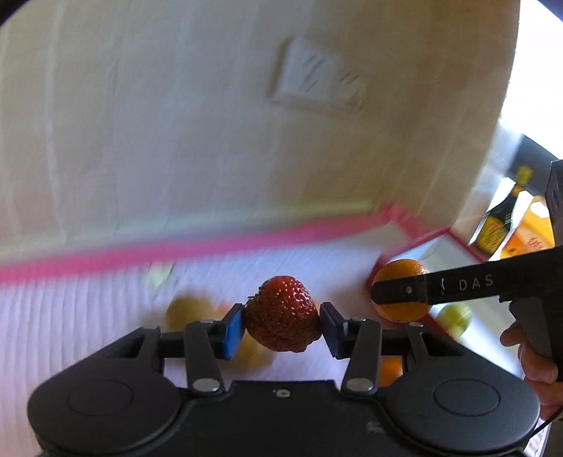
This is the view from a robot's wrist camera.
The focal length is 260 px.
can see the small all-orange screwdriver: False
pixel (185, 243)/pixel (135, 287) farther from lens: pixel (185, 243)
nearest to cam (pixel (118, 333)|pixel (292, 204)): pixel (118, 333)
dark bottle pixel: (499, 221)
